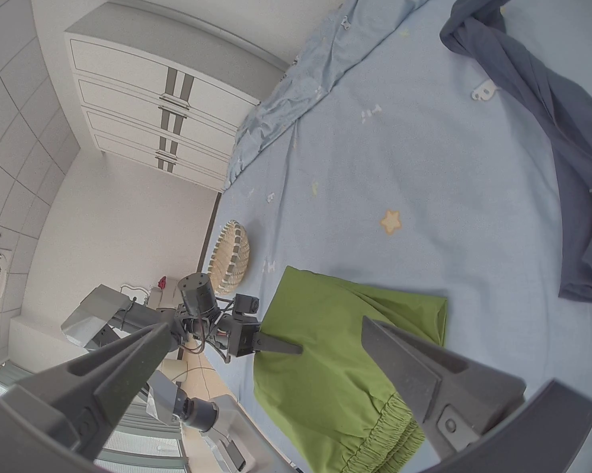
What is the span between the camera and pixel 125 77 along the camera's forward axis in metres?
0.89

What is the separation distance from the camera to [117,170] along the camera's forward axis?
262.2 cm

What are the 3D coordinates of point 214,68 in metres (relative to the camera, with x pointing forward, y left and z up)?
(1.025, 0.489, 1.090)

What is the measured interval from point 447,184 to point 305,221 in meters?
0.30

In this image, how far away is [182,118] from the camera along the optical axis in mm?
1332

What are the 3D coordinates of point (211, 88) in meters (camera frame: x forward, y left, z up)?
(1.085, 0.524, 0.977)

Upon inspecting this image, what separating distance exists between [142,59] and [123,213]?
2.75 metres

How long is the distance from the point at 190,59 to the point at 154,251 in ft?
9.50

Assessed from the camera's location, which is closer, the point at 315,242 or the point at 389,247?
the point at 389,247

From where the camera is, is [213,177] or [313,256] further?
[213,177]

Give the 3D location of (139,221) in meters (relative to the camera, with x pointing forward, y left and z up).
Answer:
(2.775, 2.544, 0.214)

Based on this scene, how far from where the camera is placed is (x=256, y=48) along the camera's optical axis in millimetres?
1192

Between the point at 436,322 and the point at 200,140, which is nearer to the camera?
the point at 436,322

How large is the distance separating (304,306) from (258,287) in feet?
0.91

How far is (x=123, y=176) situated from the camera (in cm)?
267.1

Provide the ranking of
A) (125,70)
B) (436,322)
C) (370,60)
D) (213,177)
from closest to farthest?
(436,322) → (370,60) → (125,70) → (213,177)

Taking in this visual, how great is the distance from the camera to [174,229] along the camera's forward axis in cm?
306.9

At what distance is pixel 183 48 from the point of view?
2.971ft

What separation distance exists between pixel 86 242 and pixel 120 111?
2.48 meters

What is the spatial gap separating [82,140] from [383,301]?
14.338 feet

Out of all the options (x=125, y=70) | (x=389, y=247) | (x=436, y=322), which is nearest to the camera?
(x=436, y=322)

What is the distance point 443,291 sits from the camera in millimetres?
211

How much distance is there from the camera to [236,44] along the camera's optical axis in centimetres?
114.8
